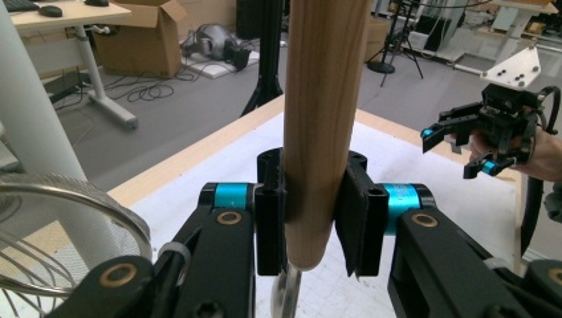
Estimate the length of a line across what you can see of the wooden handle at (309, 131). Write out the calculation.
Real size ≈ 1.8 cm
Edge pixels: (284, 128), (349, 136)
Apparent size = √((349 - 284)² + (136 - 128)²) = 65 px
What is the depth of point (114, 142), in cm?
158.7
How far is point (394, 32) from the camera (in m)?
3.170
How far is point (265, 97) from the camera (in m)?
1.628
